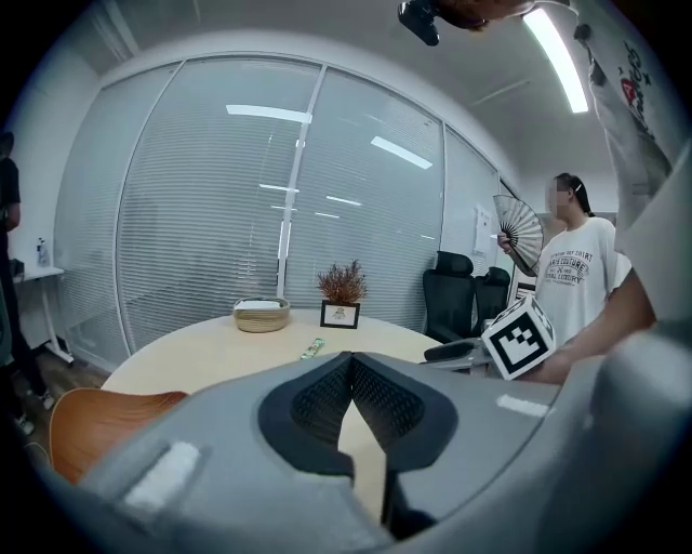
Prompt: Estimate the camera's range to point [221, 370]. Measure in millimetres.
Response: 293 mm

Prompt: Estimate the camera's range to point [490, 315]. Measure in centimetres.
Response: 115.9 cm

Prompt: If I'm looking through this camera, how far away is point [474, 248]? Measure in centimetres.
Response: 132.2 cm

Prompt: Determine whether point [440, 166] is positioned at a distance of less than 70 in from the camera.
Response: yes

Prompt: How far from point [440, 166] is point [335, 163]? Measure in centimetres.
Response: 91.8 cm

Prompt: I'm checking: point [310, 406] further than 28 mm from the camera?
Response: yes

